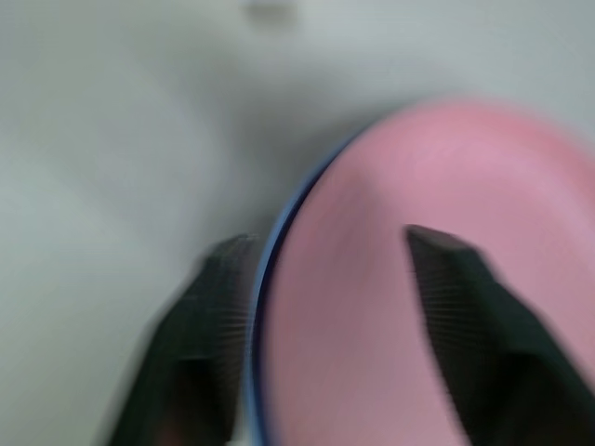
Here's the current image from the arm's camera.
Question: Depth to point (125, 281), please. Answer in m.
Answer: Around 0.127 m.

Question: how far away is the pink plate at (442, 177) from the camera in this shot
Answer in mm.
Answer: The pink plate at (442, 177) sits about 166 mm away.

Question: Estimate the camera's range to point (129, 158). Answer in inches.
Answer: The depth is 5.4 in.

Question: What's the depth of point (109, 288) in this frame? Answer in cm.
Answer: 12.4 cm or so.

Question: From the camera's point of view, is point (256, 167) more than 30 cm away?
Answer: no

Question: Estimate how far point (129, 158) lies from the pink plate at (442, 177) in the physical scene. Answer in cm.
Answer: Looks like 13.2 cm.

